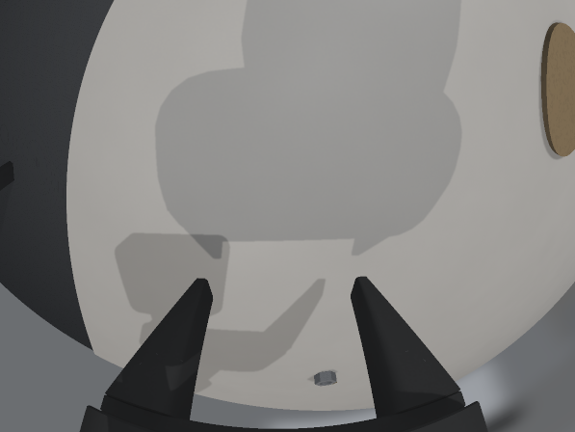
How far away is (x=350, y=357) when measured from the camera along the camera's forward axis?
17.2cm

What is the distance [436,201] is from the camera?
8.9 centimetres

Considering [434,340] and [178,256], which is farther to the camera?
[434,340]

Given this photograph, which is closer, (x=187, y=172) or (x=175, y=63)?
(x=175, y=63)

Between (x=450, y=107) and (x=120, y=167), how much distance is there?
131 millimetres

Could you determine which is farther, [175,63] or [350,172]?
[350,172]

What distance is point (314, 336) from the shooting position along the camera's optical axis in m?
0.144

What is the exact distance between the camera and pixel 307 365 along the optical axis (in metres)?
0.177

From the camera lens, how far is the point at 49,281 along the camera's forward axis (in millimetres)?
1440

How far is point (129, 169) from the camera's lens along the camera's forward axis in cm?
7.6

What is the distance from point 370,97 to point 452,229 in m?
0.080

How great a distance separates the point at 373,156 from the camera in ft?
0.257

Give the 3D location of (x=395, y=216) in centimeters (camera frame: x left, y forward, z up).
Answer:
(-4.7, 9.3, 0.0)

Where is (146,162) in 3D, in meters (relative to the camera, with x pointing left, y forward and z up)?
(0.053, 0.075, 0.021)

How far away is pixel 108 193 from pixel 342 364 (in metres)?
0.223

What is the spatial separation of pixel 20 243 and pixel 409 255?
9.553ft

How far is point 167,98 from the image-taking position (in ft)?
0.209
